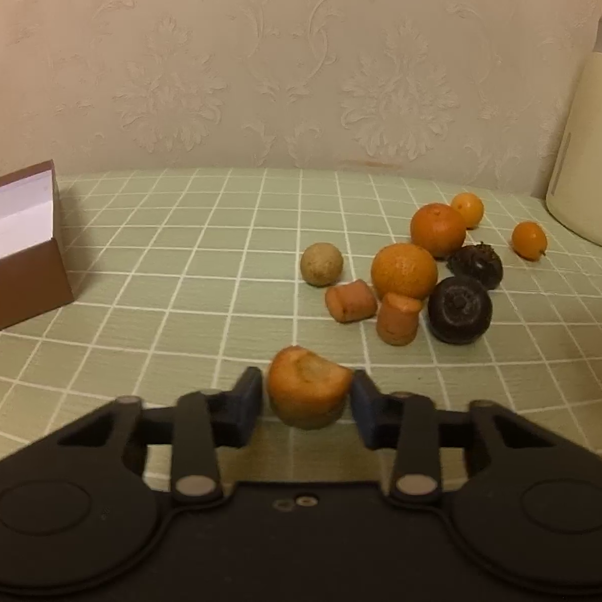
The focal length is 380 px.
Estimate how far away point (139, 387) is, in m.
0.163
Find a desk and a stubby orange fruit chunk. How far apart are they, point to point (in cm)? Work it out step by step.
Desk: at (166, 270), depth ≈ 24.1 cm
Stubby orange fruit chunk: at (306, 389), depth ≈ 14.4 cm
Gap in the image plane ≈ 10.9 cm
Depth gap = 24.1 - 14.4 = 9.7 cm
Straight-line distance = sqrt(gap in the image plane^2 + depth gap^2) = sqrt(10.9^2 + 9.7^2) = 14.6 cm
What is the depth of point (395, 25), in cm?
32.6
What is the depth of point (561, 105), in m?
0.364
